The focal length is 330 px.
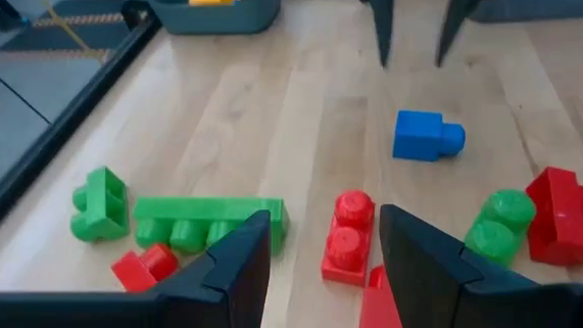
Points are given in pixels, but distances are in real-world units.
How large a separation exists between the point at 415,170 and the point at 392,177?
0.022m

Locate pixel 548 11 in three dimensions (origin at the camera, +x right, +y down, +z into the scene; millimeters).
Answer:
(319, -189, 415)

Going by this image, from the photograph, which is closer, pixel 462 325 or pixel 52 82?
pixel 462 325

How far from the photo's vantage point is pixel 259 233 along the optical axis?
0.085 metres

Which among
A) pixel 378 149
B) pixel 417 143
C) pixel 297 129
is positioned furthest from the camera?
pixel 297 129

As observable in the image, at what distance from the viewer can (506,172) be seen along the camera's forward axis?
28.3cm

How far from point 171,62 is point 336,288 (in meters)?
0.395

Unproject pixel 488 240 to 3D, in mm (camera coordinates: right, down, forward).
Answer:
(125, 49, 209)

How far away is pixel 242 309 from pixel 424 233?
46mm

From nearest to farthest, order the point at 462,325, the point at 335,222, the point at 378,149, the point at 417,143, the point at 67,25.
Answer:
the point at 462,325
the point at 335,222
the point at 417,143
the point at 378,149
the point at 67,25

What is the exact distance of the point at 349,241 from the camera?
22.0 centimetres

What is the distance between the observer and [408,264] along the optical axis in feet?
0.268

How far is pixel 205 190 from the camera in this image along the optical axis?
31.4 cm

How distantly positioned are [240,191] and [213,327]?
10.17 inches

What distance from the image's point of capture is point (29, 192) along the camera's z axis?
1.125 ft

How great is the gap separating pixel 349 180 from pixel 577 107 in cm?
23.4

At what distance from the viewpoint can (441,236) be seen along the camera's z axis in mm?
79

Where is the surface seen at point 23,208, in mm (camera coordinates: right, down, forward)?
(-272, 46, 329)

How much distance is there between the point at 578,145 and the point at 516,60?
13.3 cm

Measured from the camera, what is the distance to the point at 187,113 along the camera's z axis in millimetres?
396

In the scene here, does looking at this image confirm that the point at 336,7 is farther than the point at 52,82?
No

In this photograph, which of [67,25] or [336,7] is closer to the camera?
[336,7]

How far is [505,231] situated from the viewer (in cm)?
20.9
